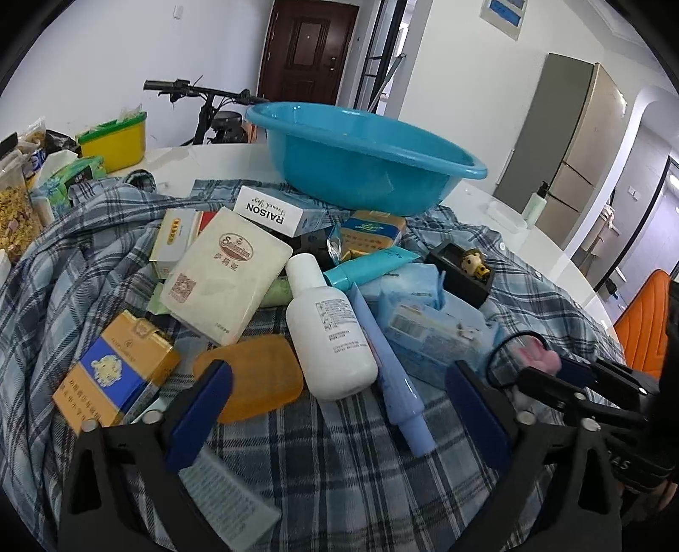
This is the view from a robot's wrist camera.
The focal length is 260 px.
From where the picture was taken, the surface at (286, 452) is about 11.3 cm away.
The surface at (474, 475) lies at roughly 11.5 cm from the camera.
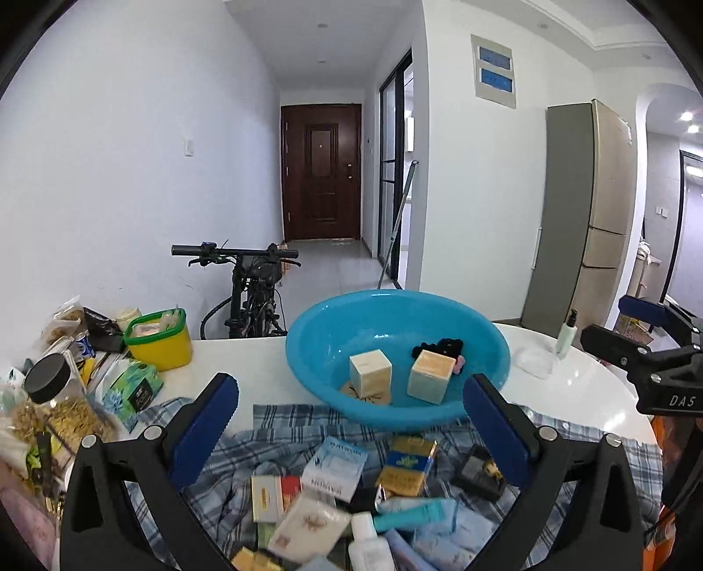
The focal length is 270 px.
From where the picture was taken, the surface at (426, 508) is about 19.5 cm away.
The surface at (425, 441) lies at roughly 29.4 cm from the camera.
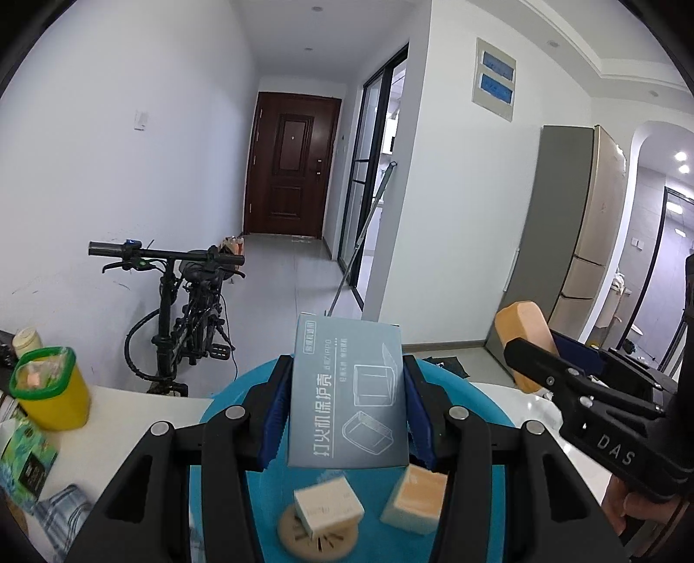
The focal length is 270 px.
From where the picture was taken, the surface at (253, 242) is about 346.2 cm away.
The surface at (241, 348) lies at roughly 152.5 cm from the camera.
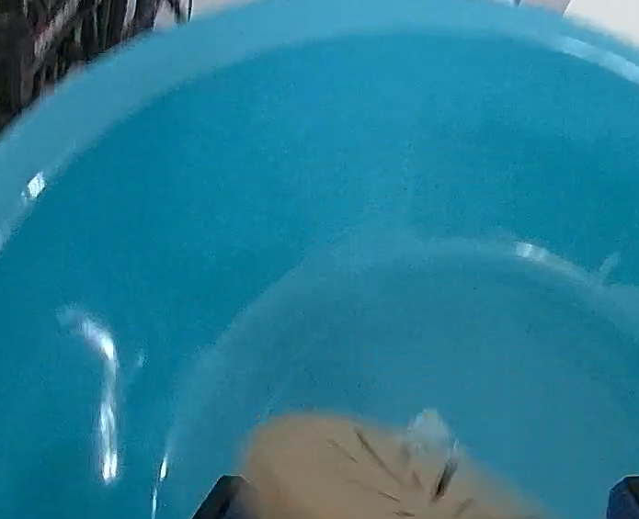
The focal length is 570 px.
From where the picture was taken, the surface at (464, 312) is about 18.7 cm away.
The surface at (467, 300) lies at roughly 18.8 cm from the camera.
